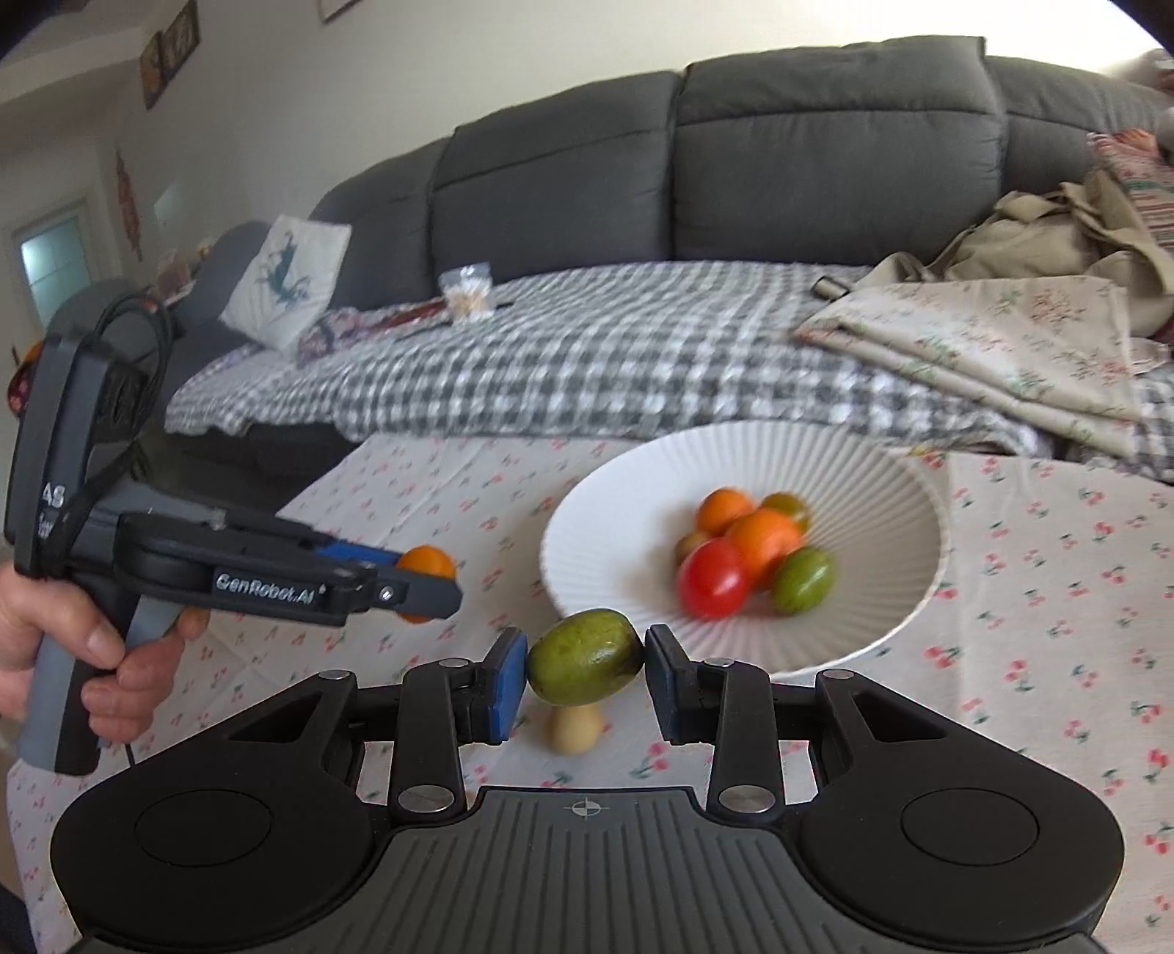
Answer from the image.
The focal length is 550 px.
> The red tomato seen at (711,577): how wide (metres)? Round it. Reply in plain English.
The red tomato seen at (711,577) is roughly 0.03 meters across.
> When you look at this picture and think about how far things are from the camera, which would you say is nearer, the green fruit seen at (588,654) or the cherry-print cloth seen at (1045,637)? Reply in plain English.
Between the green fruit seen at (588,654) and the cherry-print cloth seen at (1045,637), the one that comes first in depth is the green fruit.
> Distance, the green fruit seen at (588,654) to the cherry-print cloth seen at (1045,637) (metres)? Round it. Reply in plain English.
The cherry-print cloth seen at (1045,637) lies at a distance from the green fruit seen at (588,654) of about 0.24 meters.
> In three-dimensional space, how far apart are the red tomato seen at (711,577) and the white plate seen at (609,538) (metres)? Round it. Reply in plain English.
The distance from the red tomato seen at (711,577) to the white plate seen at (609,538) is 0.08 meters.
